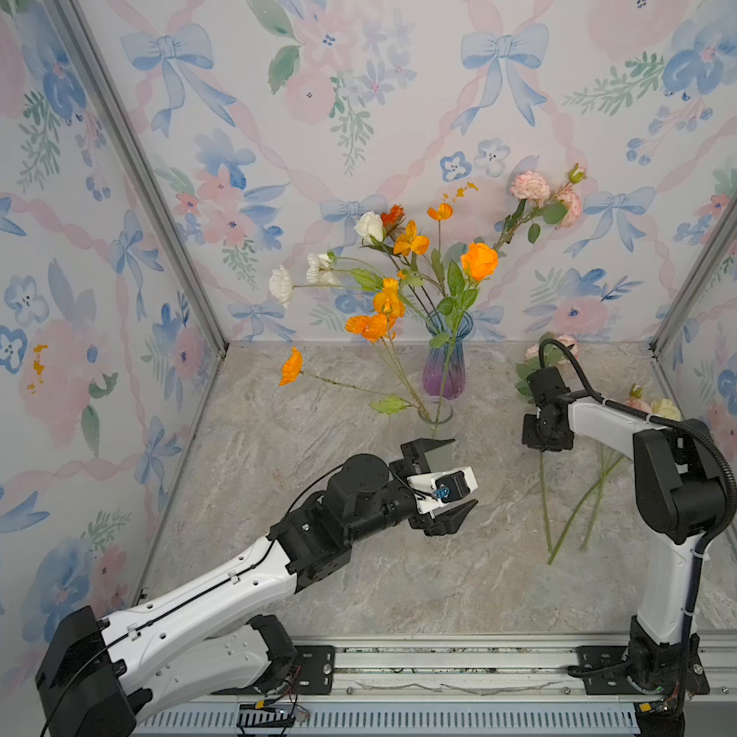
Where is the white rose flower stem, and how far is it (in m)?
(368, 225), 0.838 m
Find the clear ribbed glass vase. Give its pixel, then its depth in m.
(436, 410), 0.877 m
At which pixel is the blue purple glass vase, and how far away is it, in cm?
(444, 370), 106.6 cm
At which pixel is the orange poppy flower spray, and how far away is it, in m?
(408, 244), 0.875 m
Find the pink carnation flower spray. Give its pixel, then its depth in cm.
(559, 205), 93.1 cm
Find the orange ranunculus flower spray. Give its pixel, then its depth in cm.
(374, 327), 71.7 cm
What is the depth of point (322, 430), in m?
1.064
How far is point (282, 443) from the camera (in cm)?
103.9
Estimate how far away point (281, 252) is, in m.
1.052
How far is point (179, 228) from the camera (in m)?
0.999
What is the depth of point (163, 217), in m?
0.951
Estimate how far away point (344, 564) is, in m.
0.572
